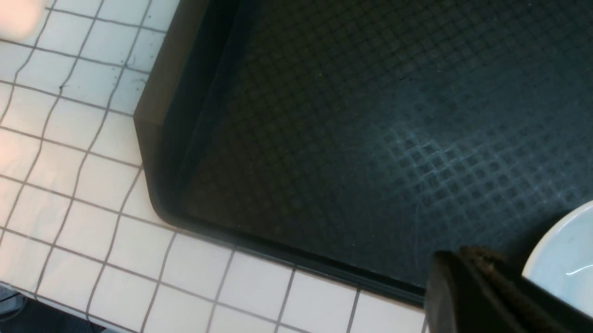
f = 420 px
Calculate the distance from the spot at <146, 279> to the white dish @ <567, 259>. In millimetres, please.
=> They're about 300 millimetres apart.
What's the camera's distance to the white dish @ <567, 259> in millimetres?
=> 277 millimetres or so.
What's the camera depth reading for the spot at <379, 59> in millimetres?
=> Close to 337 millimetres.
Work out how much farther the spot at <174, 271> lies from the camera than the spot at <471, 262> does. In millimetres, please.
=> Close to 221 millimetres.
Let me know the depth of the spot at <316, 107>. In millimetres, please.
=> It's 335 millimetres away.
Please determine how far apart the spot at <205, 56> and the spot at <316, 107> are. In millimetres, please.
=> Approximately 100 millimetres.
